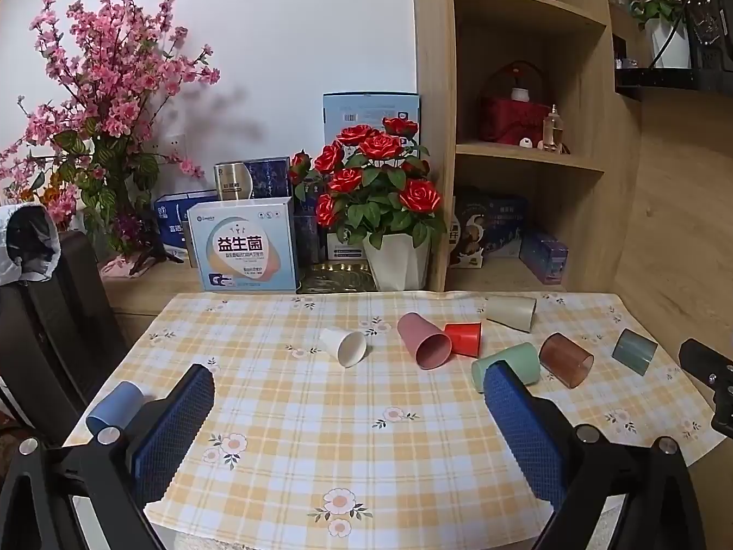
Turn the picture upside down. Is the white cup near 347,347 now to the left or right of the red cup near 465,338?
right
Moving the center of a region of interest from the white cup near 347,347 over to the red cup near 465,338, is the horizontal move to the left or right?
right
